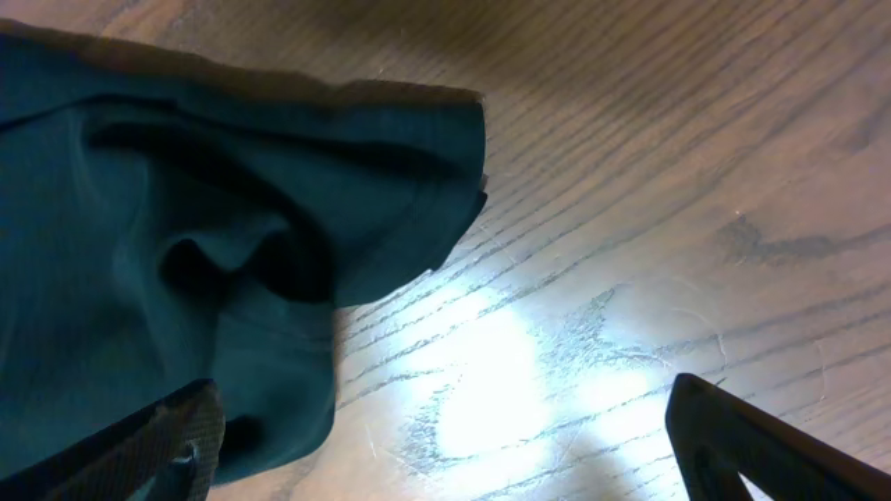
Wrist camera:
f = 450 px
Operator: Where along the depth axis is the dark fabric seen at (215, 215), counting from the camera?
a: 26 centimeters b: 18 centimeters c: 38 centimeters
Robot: b
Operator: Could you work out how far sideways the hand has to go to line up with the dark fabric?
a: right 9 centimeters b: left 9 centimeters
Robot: b
